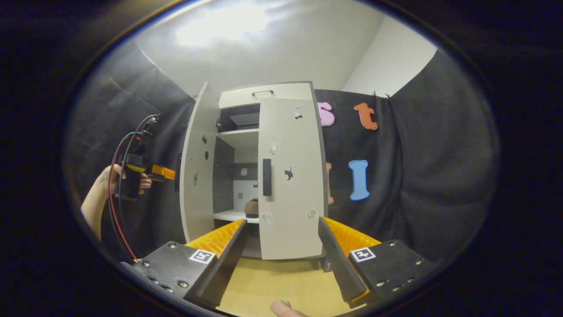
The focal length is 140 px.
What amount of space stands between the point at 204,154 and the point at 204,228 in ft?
1.131

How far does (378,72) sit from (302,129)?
1555 mm

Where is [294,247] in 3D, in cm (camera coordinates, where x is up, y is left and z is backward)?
(-38.5, -4.9, -46.4)

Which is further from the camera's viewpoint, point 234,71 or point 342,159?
point 234,71

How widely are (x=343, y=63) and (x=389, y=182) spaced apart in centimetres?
200.7

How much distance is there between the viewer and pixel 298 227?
48.3 centimetres

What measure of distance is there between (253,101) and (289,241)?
2.468 ft

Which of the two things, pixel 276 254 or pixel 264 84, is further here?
pixel 264 84

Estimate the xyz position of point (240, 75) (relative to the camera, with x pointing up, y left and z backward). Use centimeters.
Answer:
(147.8, 63.4, -168.7)

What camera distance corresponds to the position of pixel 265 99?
1.945ft

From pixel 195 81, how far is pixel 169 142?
1554 mm

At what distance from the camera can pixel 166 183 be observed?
0.824m

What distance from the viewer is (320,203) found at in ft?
1.646

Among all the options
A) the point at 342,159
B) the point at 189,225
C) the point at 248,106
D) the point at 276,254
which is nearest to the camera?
the point at 189,225

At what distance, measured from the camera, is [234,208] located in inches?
32.24

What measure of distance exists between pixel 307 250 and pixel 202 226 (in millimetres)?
431

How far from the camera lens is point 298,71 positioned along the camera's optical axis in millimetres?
1752

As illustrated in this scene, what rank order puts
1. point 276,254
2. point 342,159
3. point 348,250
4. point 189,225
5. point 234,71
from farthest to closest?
1. point 234,71
2. point 342,159
3. point 276,254
4. point 189,225
5. point 348,250

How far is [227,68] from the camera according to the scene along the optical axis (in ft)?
4.823

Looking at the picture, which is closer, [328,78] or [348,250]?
[348,250]

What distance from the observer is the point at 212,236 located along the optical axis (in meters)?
0.094

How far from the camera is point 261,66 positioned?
157.0 centimetres

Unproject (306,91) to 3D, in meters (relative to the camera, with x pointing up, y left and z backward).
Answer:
(0.424, -0.129, -0.656)
